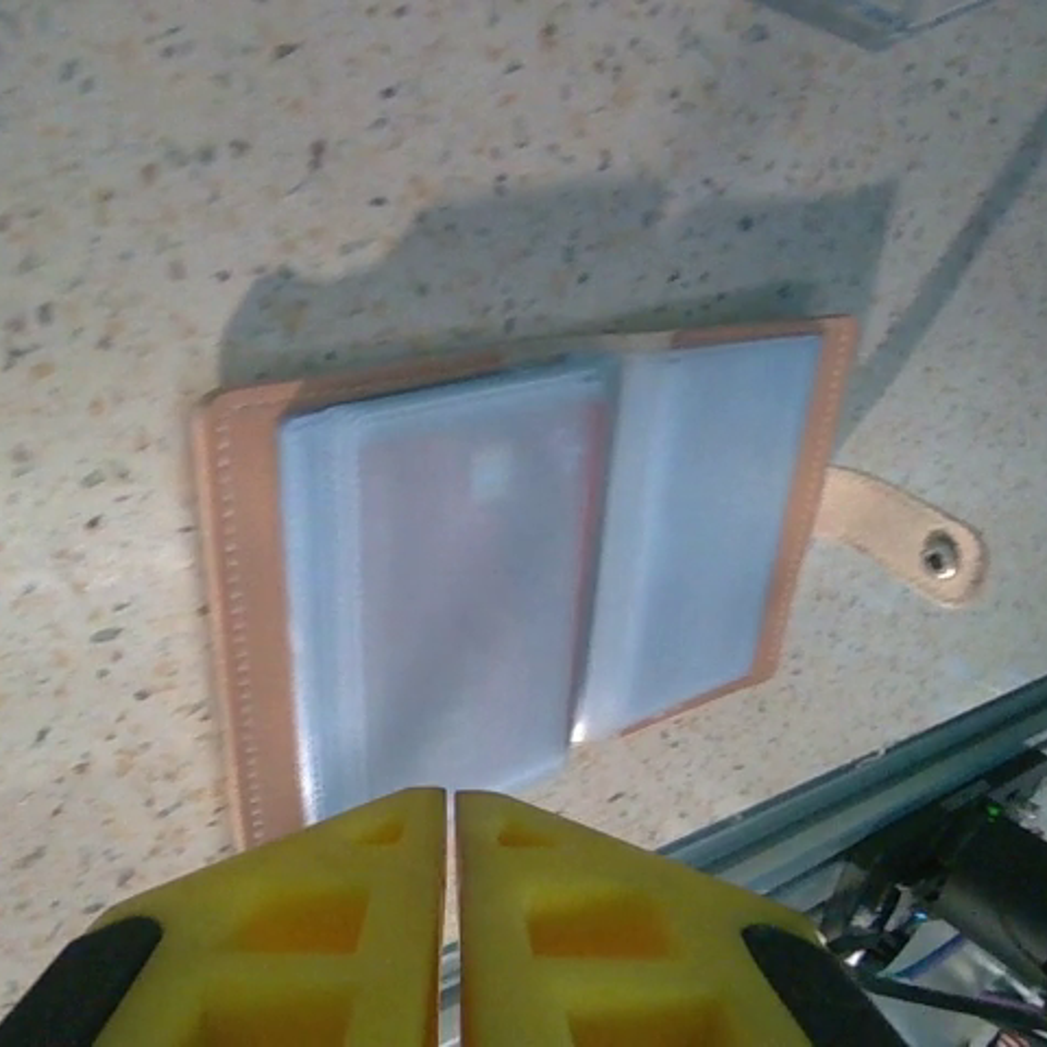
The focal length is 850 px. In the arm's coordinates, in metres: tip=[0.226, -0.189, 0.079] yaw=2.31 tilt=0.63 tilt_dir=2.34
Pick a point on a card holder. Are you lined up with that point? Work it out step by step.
Card holder: pixel (504, 590)
Spot straight below the gripper: (224, 592)
Offset right in the image ≈ 0.053 m
Offset up in the image ≈ -0.015 m
Image right, in the arm's axes = (cos(yaw), sin(yaw)) = (cos(2.31), sin(2.31)) = (-0.674, 0.739)
Image up, in the arm's axes = (-sin(yaw), cos(yaw)) = (-0.739, -0.674)
Move = offset right * image right + offset up * image up = 0.053 * (-0.674, 0.739) + (-0.015) * (-0.739, -0.674) = (-0.025, 0.049) m
Goal = tip + move = (0.226, -0.189) + (-0.025, 0.049) = (0.201, -0.140) m
Length of the move = sqrt((-0.025)^2 + 0.049^2) = 0.055 m
Lined up (within 0.02 m)? 0.055 >= 0.02, so no
